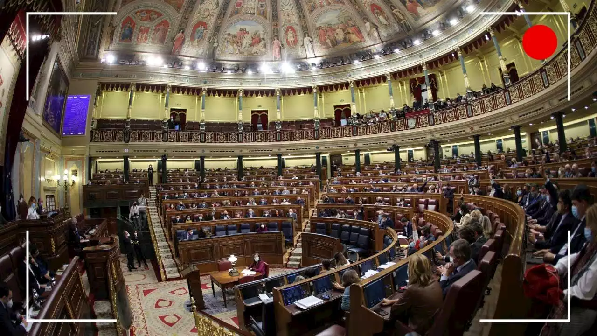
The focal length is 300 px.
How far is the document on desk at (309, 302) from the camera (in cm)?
377.1
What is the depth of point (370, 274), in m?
4.469
